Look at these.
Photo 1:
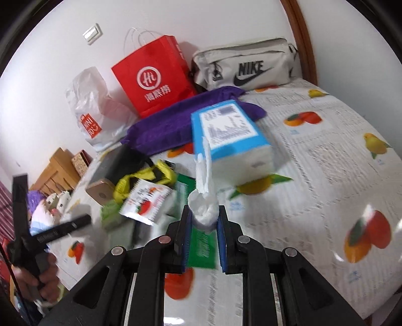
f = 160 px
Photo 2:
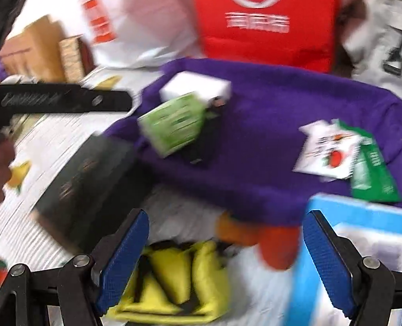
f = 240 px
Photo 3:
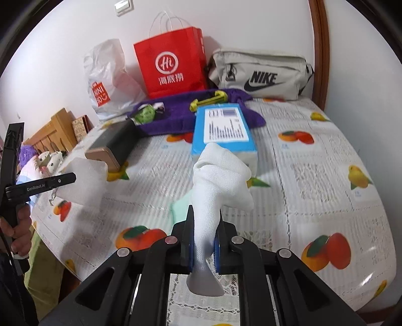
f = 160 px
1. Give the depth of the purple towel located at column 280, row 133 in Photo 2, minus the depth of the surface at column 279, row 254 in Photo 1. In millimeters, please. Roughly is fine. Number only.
212
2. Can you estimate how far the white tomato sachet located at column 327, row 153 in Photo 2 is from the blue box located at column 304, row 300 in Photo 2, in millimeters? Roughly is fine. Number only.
156
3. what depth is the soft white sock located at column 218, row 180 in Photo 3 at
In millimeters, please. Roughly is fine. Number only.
111
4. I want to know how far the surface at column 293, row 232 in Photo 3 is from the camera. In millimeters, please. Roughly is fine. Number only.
157
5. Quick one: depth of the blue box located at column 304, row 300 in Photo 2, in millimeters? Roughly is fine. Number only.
121
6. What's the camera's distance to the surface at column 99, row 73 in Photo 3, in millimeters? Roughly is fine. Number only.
384
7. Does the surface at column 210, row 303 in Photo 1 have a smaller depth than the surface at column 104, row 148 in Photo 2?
Yes.
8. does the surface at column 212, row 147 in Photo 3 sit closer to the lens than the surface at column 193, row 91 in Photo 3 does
Yes.
